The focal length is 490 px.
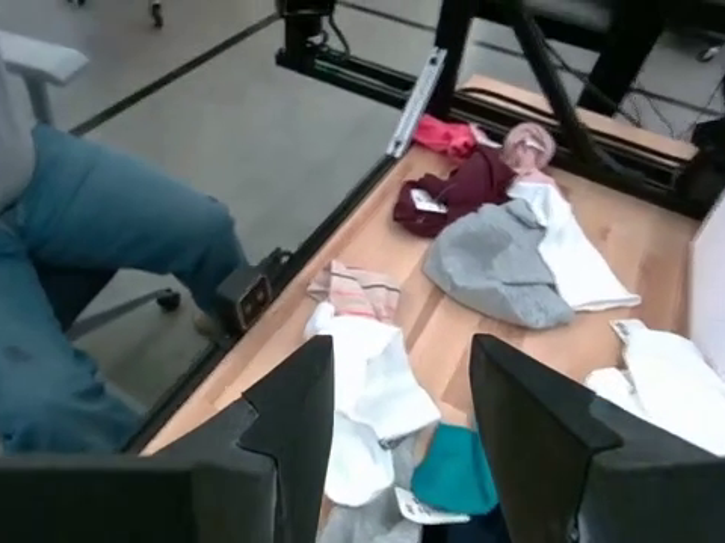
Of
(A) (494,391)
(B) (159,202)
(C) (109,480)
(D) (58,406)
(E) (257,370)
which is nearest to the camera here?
(C) (109,480)

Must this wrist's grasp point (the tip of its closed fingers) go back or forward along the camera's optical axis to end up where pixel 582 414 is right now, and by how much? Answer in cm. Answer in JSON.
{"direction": "back", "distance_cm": 4.0}

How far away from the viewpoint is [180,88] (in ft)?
7.417

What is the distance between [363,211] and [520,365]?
0.507 meters

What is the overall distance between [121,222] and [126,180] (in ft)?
0.258

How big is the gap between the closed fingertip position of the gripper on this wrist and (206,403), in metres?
0.347

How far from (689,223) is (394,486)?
0.518 m

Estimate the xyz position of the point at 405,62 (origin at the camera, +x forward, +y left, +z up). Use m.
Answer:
(2.547, -0.224, 1.088)

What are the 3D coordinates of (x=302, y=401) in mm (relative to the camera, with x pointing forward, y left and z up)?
(73, 9, -19)

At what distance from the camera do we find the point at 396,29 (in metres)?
2.811

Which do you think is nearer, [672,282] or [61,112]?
[672,282]

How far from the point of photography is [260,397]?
74mm

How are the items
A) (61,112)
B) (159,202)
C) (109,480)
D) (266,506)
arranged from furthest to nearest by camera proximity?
(61,112), (159,202), (266,506), (109,480)

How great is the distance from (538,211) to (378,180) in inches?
7.80

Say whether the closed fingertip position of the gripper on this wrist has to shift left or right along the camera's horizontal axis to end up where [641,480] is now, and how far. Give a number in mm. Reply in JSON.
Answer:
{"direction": "right", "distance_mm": 21}

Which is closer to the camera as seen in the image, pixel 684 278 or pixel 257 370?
pixel 257 370

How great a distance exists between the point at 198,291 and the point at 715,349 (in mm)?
948

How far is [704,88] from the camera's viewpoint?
8.440 feet

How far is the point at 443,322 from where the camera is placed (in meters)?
0.490

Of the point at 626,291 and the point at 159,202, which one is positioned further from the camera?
the point at 159,202

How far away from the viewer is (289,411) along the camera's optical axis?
0.228ft

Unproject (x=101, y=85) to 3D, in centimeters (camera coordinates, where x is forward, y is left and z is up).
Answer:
(222.2, 120.5, 86.3)

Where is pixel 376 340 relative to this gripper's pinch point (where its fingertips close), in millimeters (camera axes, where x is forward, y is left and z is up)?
(306, -4, -39)

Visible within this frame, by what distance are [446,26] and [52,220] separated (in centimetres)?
69.6

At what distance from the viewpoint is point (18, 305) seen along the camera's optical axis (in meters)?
0.717

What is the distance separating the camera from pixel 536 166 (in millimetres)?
642

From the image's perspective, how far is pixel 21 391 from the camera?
2.117 ft
